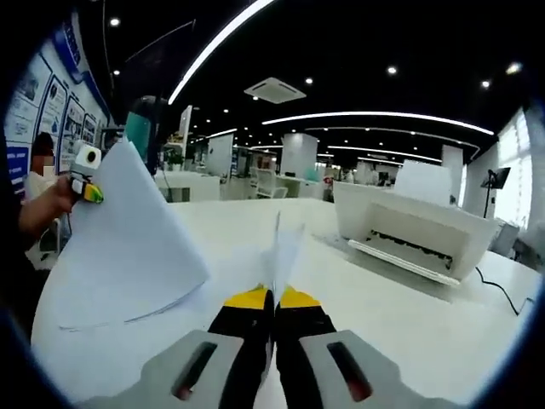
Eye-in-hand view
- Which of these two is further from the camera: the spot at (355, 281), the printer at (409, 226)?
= printer at (409, 226)
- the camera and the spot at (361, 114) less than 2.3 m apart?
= no
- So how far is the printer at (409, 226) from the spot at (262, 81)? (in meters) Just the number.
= 3.24
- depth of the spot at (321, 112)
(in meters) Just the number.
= 4.03
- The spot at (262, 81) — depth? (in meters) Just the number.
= 2.59
